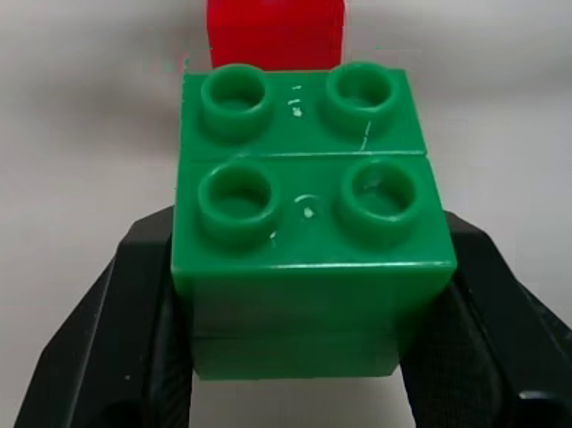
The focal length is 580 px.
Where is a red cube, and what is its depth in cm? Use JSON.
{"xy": [275, 10], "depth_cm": 12.8}
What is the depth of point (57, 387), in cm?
6.0
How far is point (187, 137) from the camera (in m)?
0.080
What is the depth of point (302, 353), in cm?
8.1
